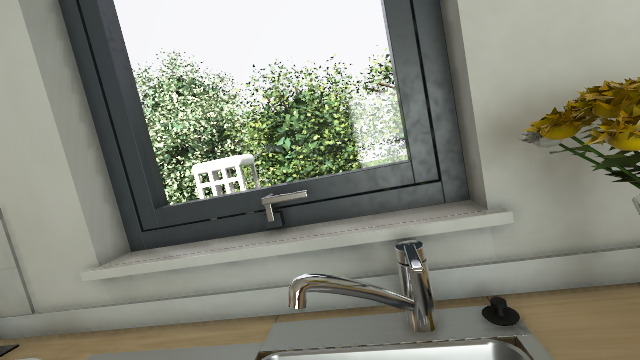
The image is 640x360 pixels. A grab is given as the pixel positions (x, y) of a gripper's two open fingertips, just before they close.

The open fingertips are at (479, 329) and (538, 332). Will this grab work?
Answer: No

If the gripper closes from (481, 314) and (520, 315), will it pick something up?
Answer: Yes

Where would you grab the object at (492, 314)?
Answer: [[476, 313], [525, 315]]

